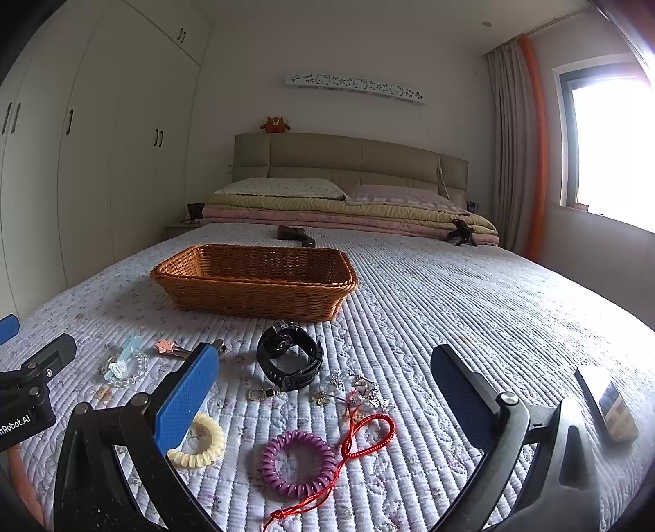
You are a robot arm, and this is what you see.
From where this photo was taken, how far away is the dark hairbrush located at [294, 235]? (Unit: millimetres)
895 millimetres from the camera.

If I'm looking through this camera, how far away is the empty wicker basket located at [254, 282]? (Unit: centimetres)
The depth is 28.6 centimetres.

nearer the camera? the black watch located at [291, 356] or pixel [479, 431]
Going with pixel [479, 431].

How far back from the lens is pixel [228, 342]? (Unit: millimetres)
Roughly 268 millimetres.

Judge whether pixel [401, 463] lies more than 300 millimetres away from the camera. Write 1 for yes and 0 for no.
0

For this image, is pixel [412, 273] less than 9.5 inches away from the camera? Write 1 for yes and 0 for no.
0

